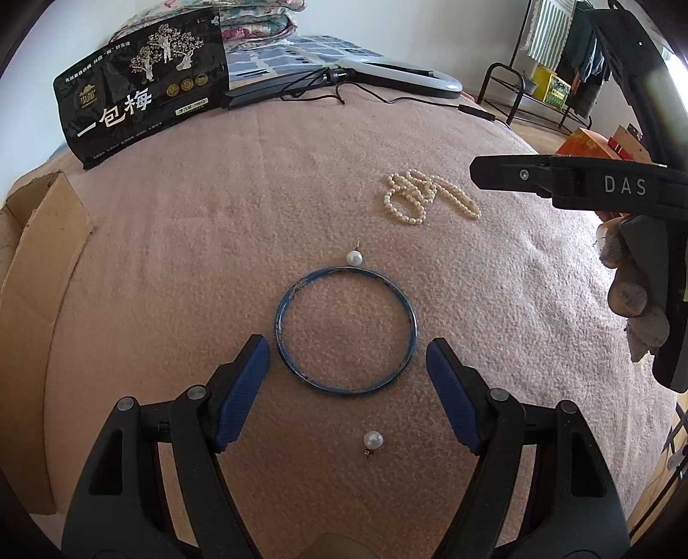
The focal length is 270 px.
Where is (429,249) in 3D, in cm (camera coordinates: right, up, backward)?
(5.4, 1.4, -16.4)

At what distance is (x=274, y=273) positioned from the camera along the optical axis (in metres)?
0.144

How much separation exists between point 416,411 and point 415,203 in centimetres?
14.1

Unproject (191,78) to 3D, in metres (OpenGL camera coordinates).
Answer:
(-0.194, 0.244, -0.226)

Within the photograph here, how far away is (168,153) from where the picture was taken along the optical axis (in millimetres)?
212

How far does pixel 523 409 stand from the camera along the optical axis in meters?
0.060

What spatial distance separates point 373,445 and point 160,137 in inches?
14.34

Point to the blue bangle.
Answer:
(346, 329)

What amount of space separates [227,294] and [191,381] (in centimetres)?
5.1

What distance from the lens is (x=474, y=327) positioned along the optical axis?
0.135 metres

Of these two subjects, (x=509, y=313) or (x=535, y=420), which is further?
(x=509, y=313)

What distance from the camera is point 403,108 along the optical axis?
30.9 centimetres

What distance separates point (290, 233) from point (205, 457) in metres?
0.134

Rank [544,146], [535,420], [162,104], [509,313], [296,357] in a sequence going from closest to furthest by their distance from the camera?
[535,420] < [296,357] < [509,313] < [162,104] < [544,146]

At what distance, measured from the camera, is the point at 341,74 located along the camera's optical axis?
1.141ft

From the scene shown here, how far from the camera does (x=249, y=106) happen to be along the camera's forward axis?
28.0cm

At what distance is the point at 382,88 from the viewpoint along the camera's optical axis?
0.358 metres

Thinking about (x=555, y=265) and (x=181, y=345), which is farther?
(x=555, y=265)
